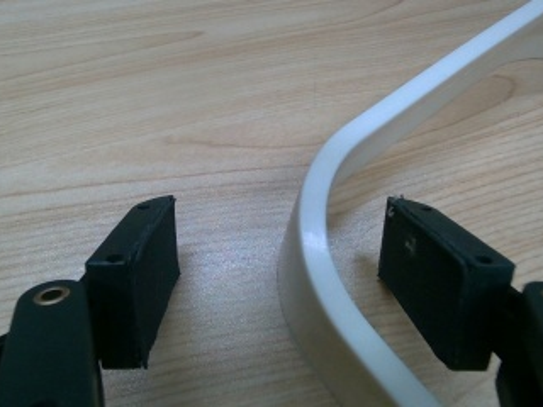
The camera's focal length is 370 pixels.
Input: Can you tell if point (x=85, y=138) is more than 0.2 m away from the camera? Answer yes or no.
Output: no
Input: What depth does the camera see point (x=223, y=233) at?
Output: 0.112 m
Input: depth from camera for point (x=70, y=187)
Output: 0.115 m
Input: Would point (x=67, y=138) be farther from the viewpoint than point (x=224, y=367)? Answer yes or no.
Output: yes
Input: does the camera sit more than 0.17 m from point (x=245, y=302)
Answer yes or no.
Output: no
